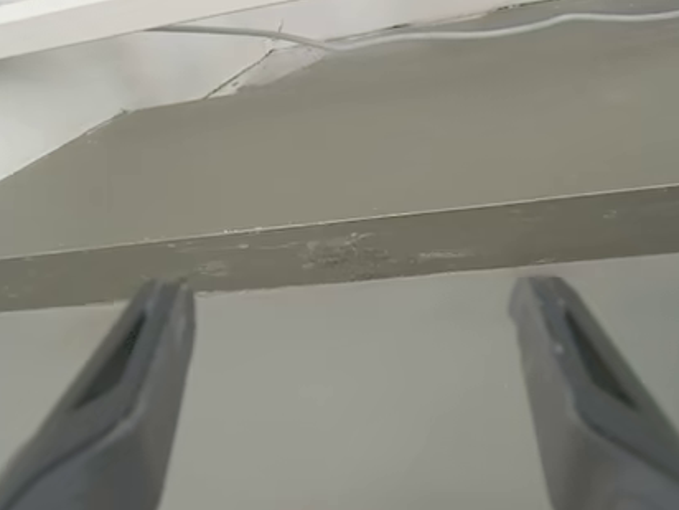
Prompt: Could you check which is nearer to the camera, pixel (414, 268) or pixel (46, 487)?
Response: pixel (46, 487)

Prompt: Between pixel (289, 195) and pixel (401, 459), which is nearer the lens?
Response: pixel (401, 459)

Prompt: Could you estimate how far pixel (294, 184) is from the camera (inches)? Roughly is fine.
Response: 30 inches

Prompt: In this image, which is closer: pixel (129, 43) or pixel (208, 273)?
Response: pixel (208, 273)

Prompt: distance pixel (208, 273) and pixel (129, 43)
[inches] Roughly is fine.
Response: 13 inches

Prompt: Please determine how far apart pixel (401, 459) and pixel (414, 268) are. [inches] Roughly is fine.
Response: 7 inches

